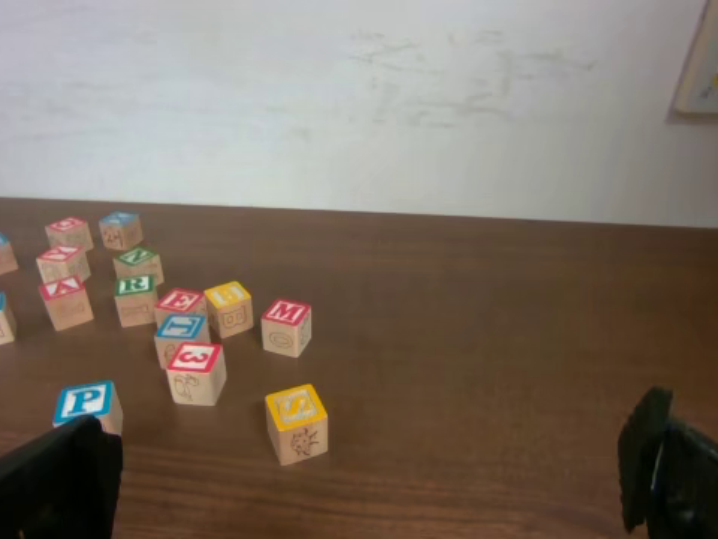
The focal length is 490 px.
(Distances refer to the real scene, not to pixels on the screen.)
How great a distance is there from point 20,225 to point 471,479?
0.57 metres

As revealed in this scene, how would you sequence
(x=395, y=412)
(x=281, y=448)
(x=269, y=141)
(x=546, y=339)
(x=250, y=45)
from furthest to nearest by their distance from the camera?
(x=269, y=141) → (x=250, y=45) → (x=546, y=339) → (x=395, y=412) → (x=281, y=448)

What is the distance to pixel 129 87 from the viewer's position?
56.3 cm

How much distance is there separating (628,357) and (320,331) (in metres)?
0.25

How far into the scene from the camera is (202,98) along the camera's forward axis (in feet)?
1.86

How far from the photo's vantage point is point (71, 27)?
20.94 inches

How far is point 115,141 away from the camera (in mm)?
596

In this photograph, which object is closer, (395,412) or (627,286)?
(395,412)

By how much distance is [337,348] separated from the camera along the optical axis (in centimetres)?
39.1

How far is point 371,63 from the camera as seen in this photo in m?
0.54

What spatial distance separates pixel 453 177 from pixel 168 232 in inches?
13.86

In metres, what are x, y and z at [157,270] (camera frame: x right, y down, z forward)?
(-0.189, 0.001, 0.450)

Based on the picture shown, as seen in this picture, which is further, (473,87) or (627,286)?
(473,87)

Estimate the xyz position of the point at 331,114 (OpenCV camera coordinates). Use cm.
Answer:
(-3.3, -18.3, 57.3)

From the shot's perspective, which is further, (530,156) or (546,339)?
(530,156)

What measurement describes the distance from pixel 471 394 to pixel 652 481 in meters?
0.27

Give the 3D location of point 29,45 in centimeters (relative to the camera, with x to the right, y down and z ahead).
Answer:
(-38.0, -25.8, 54.2)

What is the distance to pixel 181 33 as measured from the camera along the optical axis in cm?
53.3

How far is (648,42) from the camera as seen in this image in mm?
527

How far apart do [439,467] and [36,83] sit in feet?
2.02

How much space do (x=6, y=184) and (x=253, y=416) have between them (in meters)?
0.55

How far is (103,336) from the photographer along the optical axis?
39.1cm

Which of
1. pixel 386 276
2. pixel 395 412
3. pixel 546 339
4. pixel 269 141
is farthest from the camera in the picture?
pixel 269 141
